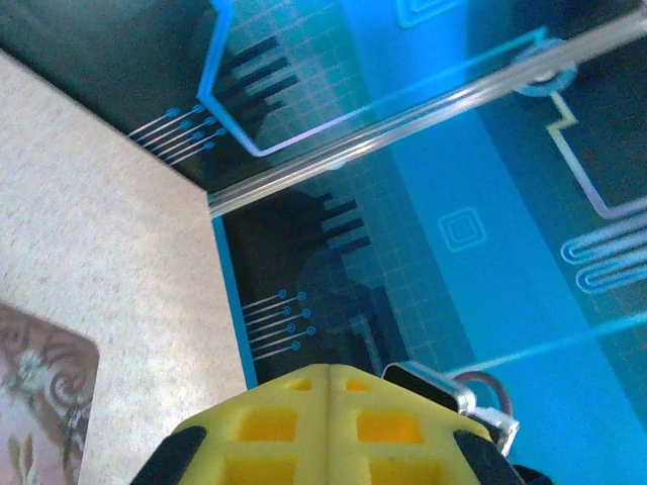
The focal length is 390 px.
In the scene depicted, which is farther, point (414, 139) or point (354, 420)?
point (414, 139)

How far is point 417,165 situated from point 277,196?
12.40 inches

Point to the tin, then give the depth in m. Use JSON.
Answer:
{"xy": [47, 404], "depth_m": 0.276}

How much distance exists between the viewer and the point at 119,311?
49.4cm

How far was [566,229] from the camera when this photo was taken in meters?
0.697

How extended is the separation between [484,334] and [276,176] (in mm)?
533

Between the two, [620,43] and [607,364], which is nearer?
[607,364]

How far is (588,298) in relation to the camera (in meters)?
0.658

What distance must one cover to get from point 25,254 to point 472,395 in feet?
1.434

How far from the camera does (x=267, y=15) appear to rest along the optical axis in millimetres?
546

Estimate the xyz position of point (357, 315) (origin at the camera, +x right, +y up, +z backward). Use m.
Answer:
(0.066, -0.144, -0.769)

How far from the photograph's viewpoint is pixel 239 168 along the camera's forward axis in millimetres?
844

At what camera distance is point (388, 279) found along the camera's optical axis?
77.2 cm

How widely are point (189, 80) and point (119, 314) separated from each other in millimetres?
363

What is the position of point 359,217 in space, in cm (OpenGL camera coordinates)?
(7.5, 5.1, -82.5)

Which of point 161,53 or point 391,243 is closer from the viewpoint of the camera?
point 161,53

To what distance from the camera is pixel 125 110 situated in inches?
24.36

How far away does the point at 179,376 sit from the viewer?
0.555 metres
